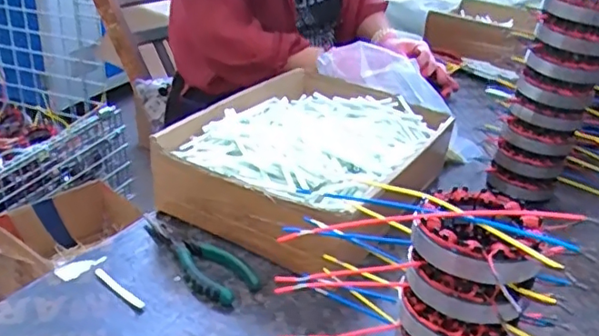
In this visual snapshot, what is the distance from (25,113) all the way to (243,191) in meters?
1.099

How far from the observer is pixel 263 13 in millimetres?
992

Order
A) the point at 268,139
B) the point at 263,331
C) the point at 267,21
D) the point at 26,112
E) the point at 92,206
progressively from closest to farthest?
1. the point at 263,331
2. the point at 268,139
3. the point at 267,21
4. the point at 92,206
5. the point at 26,112

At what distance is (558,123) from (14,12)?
1205 mm

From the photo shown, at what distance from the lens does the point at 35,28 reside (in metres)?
1.460

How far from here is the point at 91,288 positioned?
530mm

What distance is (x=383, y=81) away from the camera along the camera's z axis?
0.790 meters

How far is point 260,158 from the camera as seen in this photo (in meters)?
0.589

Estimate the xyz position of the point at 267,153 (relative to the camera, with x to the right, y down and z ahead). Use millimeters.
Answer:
(-32, -15, 586)

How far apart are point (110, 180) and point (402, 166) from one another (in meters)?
0.973

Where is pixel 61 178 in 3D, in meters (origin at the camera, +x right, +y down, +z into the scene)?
(-0.526, 0.023, 1.274)

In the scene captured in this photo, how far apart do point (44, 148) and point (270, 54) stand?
568mm

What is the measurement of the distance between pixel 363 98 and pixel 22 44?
1.009 metres

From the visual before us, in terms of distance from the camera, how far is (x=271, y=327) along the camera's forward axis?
1.667 feet

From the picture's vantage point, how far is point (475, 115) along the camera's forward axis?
101.0 centimetres

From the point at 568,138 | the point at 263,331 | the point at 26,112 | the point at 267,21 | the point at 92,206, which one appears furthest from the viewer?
the point at 26,112

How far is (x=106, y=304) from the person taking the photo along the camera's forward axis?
1.686ft

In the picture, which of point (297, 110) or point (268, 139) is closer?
point (268, 139)

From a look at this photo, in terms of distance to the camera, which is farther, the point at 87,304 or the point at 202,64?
the point at 202,64

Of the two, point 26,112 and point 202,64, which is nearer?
point 202,64

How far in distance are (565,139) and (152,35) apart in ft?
2.784

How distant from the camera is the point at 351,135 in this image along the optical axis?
67.7cm

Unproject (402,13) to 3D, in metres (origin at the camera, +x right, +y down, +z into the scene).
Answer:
(0.261, -0.394, 1.467)
